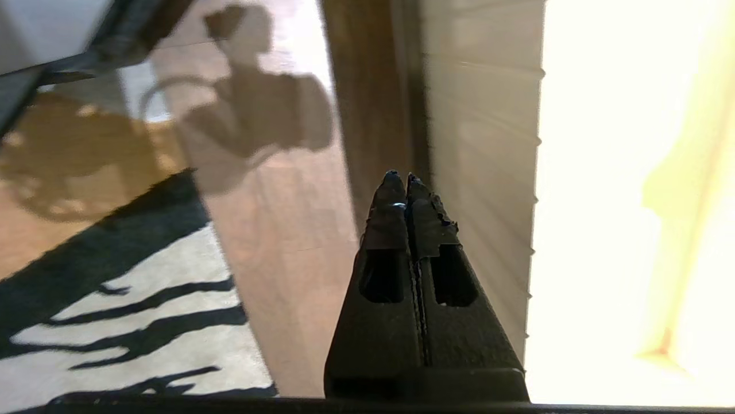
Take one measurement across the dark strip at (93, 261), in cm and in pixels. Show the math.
Actual size ≈ 8.3 cm
Opposite edges: (76, 235), (106, 281)
Apparent size = √((106 − 76)² + (281 − 235)²) = 55 px
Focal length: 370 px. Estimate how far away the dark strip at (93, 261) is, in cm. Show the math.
Distance from the camera = focal length × actual size / apparent size = 370 × 8.3 / 55 = 55.8 cm
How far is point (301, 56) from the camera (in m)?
0.484
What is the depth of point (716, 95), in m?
0.244
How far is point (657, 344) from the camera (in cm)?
34.2
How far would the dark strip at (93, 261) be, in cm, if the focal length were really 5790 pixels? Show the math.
Distance from the camera = focal length × actual size / apparent size = 5790 × 8.3 / 55 = 873.8 cm
